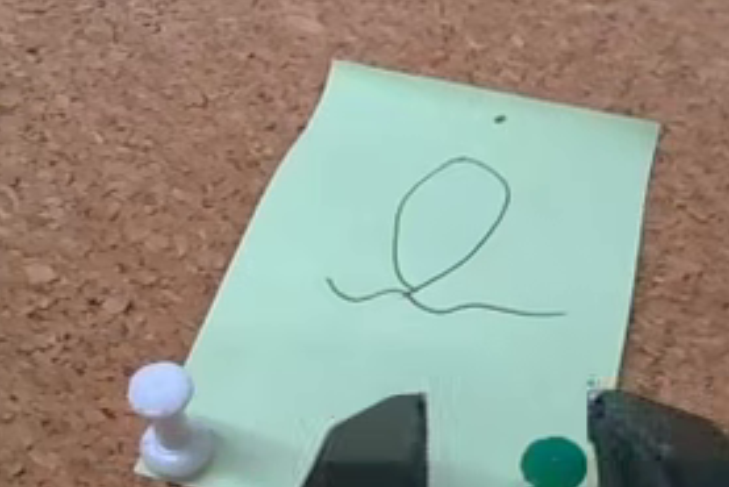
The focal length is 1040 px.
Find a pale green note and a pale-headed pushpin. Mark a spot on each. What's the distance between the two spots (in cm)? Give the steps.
Pale green note: at (340, 314), depth ≈ 12.9 cm
Pale-headed pushpin: at (175, 446), depth ≈ 11.1 cm
Offset in the image plane ≈ 2.2 cm
Depth offset = 12.9 - 11.1 = 1.8 cm
Straight-line distance = sqrt(offset in the image plane^2 + depth offset^2) = sqrt(2.2^2 + 1.8^2) = 2.8 cm
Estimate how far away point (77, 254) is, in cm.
13.4
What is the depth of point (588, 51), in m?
0.168
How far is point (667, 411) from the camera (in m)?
0.097
